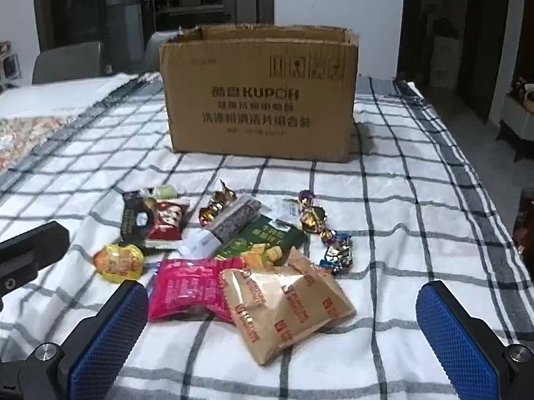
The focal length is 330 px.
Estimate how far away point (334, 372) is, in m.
0.186
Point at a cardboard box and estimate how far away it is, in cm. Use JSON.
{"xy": [258, 90], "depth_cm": 36.4}
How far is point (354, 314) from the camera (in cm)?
22.3
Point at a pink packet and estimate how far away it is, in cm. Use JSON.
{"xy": [184, 285], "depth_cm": 21.8}
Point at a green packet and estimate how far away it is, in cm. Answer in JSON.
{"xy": [264, 230], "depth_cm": 28.9}
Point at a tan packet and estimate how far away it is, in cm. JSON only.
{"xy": [278, 307], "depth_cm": 19.8}
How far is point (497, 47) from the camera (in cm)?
219.8
